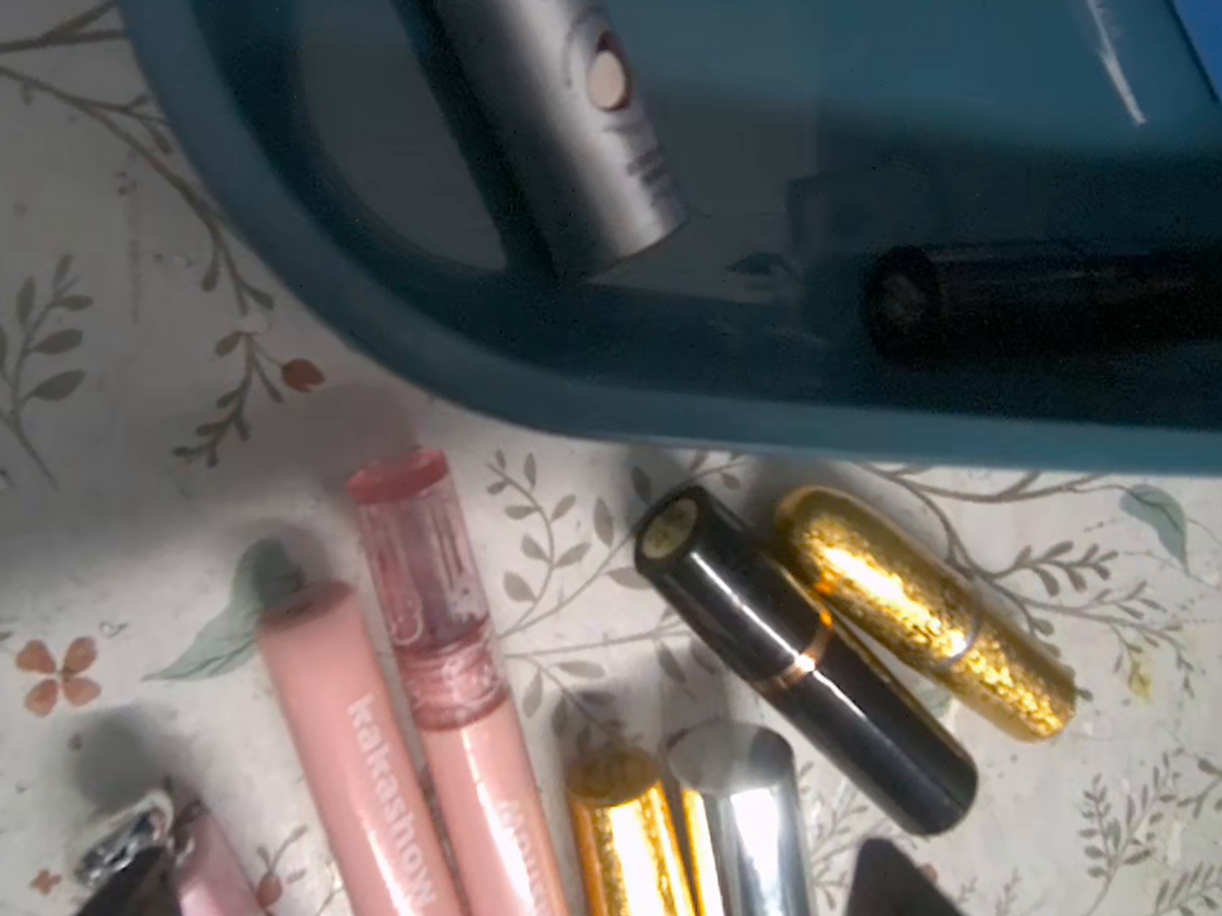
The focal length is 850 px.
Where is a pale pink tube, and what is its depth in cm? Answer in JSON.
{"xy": [318, 644], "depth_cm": 13.0}
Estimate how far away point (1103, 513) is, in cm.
18.7
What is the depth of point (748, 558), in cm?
14.6
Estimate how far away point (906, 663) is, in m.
0.162
